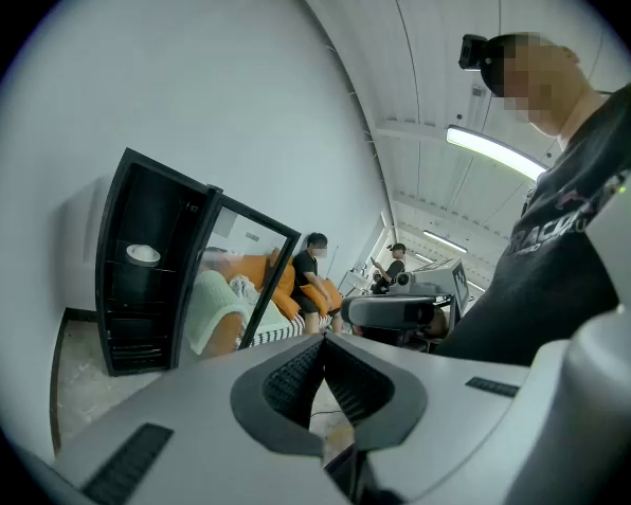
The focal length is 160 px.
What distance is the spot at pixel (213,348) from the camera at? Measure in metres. 0.70m
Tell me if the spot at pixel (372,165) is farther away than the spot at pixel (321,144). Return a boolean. True
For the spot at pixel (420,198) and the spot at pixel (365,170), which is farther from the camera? The spot at pixel (420,198)
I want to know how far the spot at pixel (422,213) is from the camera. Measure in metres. 3.05m
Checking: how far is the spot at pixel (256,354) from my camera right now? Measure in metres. 0.07m
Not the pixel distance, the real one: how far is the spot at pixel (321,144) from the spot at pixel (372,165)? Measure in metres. 1.23m
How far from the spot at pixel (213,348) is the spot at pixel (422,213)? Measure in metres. 3.99m
